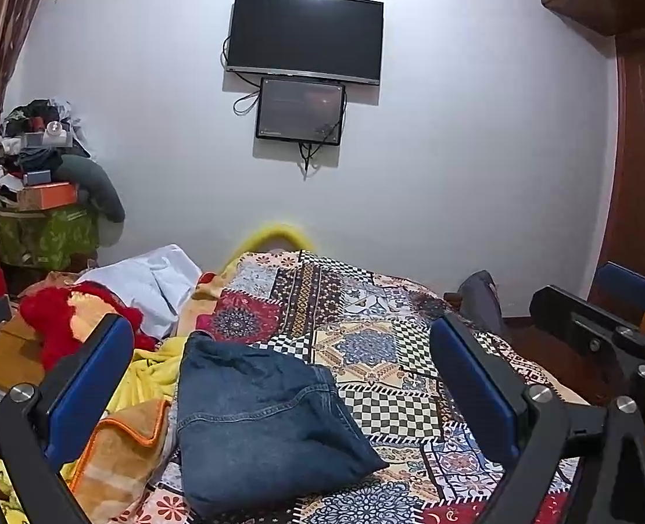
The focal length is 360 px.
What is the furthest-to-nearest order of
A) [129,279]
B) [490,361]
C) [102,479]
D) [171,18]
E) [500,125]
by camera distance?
[500,125]
[171,18]
[129,279]
[102,479]
[490,361]

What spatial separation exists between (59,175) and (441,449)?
174.9 cm

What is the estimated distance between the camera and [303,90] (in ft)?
5.05

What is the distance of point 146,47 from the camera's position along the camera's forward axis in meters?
1.46

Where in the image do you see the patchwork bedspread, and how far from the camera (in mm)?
(397, 365), 654 mm

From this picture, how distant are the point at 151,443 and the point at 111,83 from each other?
6.119ft

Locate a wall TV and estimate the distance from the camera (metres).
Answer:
(304, 36), 1.461 metres

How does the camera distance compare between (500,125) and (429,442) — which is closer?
(429,442)

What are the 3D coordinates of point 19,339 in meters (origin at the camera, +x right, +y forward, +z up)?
(-0.687, 0.593, -0.212)

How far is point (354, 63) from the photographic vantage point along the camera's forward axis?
4.988ft

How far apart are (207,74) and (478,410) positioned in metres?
1.85

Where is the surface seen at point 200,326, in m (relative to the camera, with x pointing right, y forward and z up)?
(-0.276, 0.780, -0.153)

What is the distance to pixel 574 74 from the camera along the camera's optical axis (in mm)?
1643

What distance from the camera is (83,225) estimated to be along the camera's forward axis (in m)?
1.52

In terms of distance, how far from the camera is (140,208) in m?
1.73

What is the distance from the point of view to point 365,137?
66.94 inches

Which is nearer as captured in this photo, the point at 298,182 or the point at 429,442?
the point at 429,442

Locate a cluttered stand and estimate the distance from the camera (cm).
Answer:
(49, 214), 122.7 cm

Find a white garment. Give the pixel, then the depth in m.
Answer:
(147,277), 1.030 m

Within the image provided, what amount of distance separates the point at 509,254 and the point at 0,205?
2779mm

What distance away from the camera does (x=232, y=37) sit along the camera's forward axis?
4.700ft
